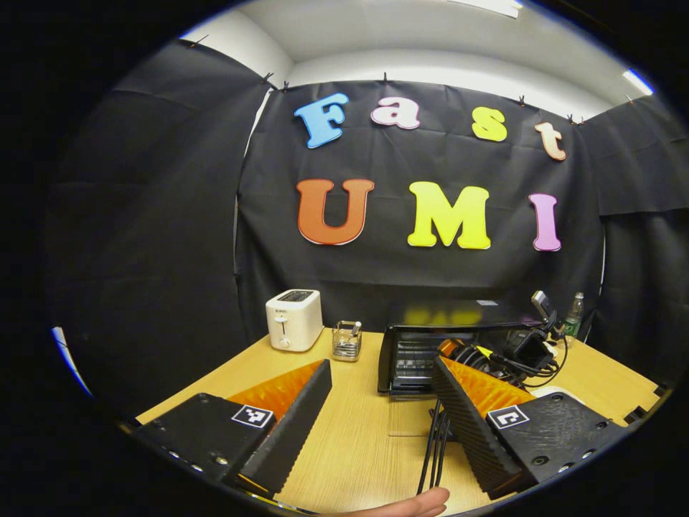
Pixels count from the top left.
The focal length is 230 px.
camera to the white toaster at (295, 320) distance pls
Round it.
55 centimeters.

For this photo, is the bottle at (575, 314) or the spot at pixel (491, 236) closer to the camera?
The bottle at (575, 314).

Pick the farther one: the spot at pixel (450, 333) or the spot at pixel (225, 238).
The spot at pixel (225, 238).

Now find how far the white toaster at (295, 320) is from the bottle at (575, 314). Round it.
81 centimeters.

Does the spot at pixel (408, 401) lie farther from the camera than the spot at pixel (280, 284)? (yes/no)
No.

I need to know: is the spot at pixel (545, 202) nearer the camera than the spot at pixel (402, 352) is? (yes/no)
No.

